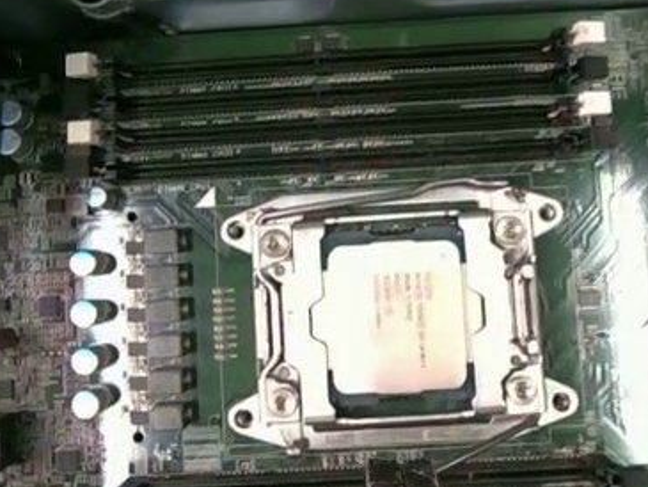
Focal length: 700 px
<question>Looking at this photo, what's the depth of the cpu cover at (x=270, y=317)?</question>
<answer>21.0 cm</answer>
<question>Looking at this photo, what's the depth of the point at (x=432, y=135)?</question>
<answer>21.1 cm</answer>
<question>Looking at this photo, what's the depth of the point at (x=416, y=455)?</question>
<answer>20.9 cm</answer>
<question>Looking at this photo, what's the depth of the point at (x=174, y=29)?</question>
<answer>22.3 cm</answer>
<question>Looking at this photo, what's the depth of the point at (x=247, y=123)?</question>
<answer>21.5 cm</answer>
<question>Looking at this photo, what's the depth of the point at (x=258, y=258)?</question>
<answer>21.1 cm</answer>
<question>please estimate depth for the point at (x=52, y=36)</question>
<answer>22.1 cm</answer>
